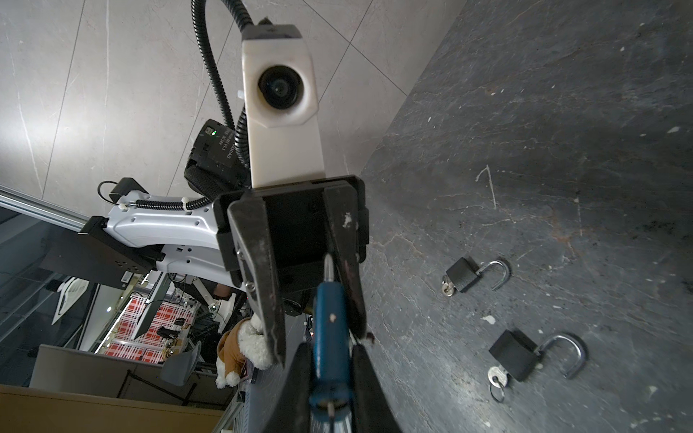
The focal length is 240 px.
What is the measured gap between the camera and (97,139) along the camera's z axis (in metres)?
0.595

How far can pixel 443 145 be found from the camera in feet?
1.428

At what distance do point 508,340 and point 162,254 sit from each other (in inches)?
18.32

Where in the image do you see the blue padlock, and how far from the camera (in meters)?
(329, 329), 0.082 meters

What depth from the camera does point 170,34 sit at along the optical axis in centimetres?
54.4

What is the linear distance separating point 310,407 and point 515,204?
323mm

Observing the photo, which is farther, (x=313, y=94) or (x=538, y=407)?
(x=538, y=407)

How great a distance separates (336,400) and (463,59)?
1.978 ft

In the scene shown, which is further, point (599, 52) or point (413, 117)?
point (413, 117)

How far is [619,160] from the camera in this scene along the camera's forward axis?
0.225m

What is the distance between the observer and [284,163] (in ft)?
0.469

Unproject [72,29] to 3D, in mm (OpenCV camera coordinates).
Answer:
(-542, -370, 508)

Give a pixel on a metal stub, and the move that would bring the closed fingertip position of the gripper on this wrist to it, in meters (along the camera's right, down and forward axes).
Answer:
[329, 408], offset (0.001, -0.002, -0.029)

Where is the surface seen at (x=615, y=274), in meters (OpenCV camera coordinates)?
(0.234, 0.044, 0.200)

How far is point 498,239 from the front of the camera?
290 mm

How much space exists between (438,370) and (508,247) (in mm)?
159

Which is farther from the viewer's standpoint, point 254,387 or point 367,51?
point 254,387

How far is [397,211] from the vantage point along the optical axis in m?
0.472

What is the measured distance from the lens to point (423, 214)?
1.343 ft
